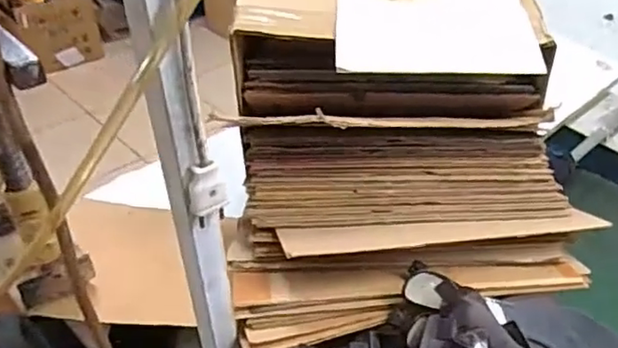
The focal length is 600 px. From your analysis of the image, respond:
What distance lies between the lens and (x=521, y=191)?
2.642ft

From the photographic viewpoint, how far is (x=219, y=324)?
2.056 ft

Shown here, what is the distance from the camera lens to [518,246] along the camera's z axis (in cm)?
72.6

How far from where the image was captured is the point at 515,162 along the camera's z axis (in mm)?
828

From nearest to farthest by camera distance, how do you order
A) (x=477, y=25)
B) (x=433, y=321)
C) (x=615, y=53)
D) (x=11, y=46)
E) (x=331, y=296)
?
1. (x=11, y=46)
2. (x=433, y=321)
3. (x=331, y=296)
4. (x=477, y=25)
5. (x=615, y=53)

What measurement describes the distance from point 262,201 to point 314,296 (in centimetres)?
16.4

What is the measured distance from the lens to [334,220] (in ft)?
2.465

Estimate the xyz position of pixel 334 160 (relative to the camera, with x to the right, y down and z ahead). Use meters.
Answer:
(0.036, -0.018, 0.820)

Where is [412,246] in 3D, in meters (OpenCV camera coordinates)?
(0.120, 0.084, 0.686)

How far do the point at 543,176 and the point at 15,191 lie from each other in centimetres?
63.7

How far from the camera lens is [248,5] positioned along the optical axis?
874 millimetres

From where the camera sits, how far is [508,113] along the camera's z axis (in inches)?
33.91

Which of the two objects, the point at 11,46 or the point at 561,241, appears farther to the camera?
the point at 561,241

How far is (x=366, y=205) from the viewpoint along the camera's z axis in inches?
30.56

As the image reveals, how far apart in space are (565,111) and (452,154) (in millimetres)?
481

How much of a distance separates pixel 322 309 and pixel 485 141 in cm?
34.1

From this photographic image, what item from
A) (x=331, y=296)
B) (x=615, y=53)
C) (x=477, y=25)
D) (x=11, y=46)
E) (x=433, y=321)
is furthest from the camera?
(x=615, y=53)

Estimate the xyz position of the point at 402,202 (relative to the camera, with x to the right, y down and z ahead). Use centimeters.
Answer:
(12.3, 3.8, 78.0)

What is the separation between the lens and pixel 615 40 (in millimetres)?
1919

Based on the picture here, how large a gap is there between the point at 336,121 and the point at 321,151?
0.078 metres

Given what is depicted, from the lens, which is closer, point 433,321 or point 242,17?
point 433,321

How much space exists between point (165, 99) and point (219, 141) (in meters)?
0.451

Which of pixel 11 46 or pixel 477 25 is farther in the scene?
pixel 477 25
